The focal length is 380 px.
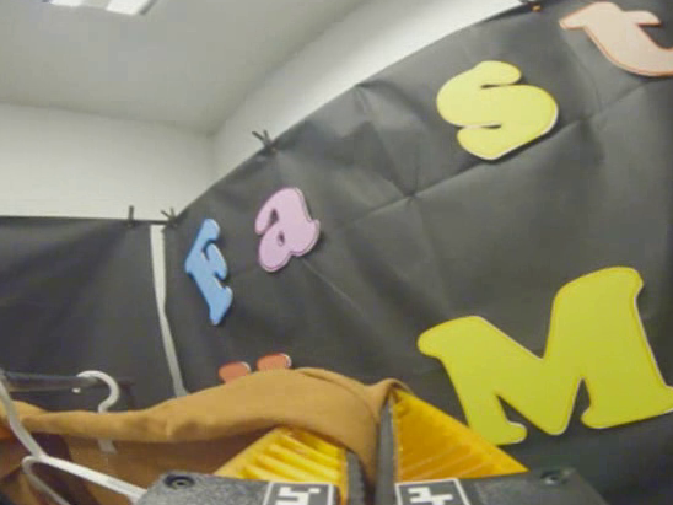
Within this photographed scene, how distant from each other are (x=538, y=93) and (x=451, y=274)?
351 mm

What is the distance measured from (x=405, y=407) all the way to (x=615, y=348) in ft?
1.382

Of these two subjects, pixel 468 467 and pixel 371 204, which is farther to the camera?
pixel 371 204

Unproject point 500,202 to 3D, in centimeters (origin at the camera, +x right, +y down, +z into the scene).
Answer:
(23.0, -8.5, 48.8)

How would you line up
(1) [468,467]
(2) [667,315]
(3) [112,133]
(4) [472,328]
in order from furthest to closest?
1. (3) [112,133]
2. (4) [472,328]
3. (2) [667,315]
4. (1) [468,467]

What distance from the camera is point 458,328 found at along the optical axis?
0.530 meters

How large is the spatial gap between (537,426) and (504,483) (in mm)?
512

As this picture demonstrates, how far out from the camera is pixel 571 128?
0.408 meters

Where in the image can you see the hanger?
(69, 469)

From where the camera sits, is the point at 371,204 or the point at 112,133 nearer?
the point at 371,204

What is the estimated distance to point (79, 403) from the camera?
0.795m

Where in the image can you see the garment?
(216,419)

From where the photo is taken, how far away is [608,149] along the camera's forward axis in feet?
1.220

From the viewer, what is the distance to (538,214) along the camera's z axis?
0.448 meters

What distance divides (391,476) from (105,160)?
6.631ft

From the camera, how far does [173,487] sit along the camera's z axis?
62mm

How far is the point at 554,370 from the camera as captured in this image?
424mm

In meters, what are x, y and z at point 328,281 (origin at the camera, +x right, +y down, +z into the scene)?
(-0.016, 0.064, 0.715)

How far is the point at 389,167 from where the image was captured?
0.630 meters
